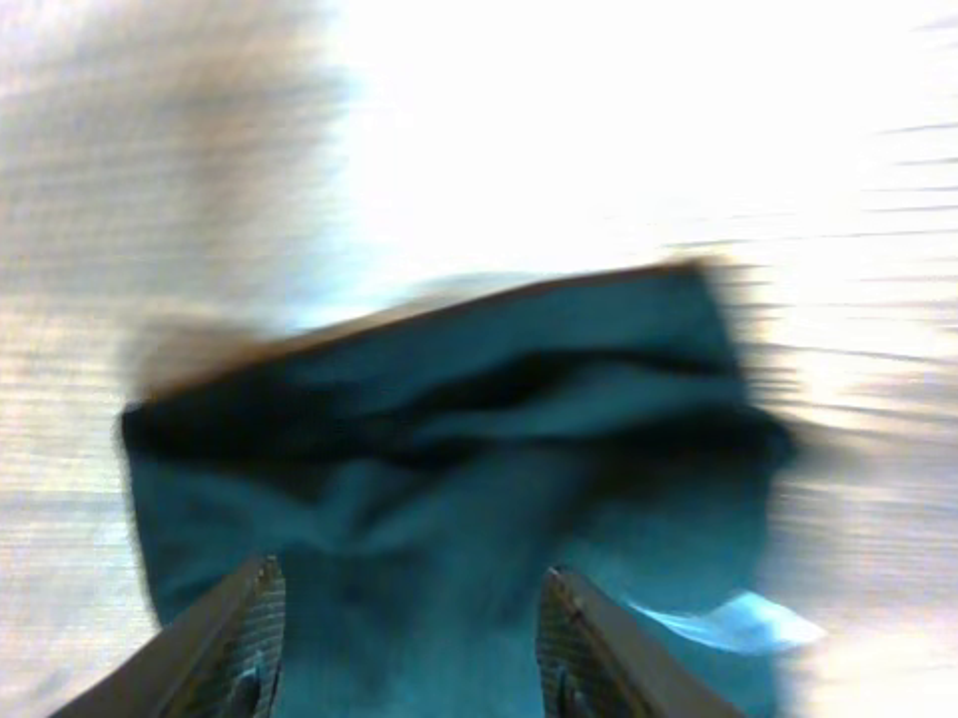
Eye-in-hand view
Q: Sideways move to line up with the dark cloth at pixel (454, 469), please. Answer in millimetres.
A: right: 15
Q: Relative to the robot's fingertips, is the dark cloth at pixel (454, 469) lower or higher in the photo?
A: higher
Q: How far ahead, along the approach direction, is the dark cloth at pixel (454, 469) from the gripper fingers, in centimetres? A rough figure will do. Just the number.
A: 13
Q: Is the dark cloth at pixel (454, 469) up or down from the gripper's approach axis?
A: down
